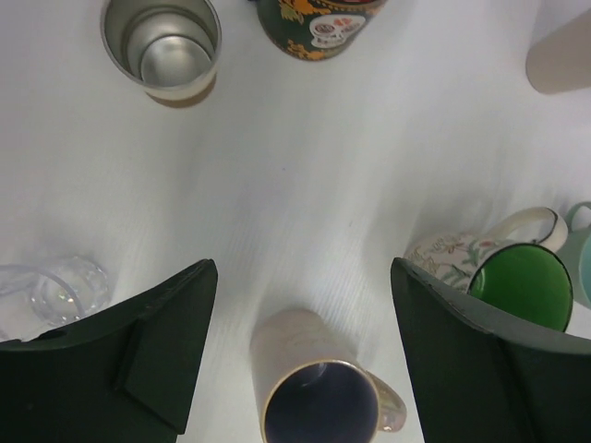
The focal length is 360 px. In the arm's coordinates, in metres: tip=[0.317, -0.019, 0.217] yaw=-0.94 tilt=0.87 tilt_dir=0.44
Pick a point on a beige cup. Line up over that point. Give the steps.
Beige cup: pixel (317, 397)
Where the gripper would land: (259, 238)
Offset right in the image: about 0.048 m
Offset up in the image: about -0.141 m
Image right, in the arm's axes = (cos(yaw), sin(yaw)) = (cos(-0.94), sin(-0.94)) = (0.590, -0.808)
Image up, in the arm's axes = (-sin(yaw), cos(yaw)) = (0.808, 0.590)
Move = offset right * image right + offset up * image up = 0.048 * (0.590, -0.808) + (-0.141) * (0.808, 0.590) = (-0.086, -0.122) m
Target = tip + move = (0.317, -0.019) + (-0.086, -0.122) = (0.231, -0.141) m
Distance to move = sqrt((-0.086)^2 + (-0.122)^2) = 0.149 m
Already lined up (within 0.02 m)? 0.149 >= 0.02, so no
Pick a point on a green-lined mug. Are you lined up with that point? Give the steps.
Green-lined mug: pixel (520, 277)
Where the gripper would land: (259, 238)
Offset right in the image: about 0.237 m
Offset up in the image: about -0.036 m
Image right, in the arm's axes = (cos(yaw), sin(yaw)) = (cos(-0.94), sin(-0.94)) = (0.590, -0.808)
Image up, in the arm's axes = (-sin(yaw), cos(yaw)) = (0.808, 0.590)
Move = offset right * image right + offset up * image up = 0.237 * (0.590, -0.808) + (-0.036) * (0.808, 0.590) = (0.111, -0.213) m
Target = tip + move = (0.317, -0.019) + (0.111, -0.213) = (0.428, -0.232) m
Distance to move = sqrt(0.111^2 + (-0.213)^2) = 0.240 m
Lined up (within 0.02 m)? 0.240 >= 0.02, so no
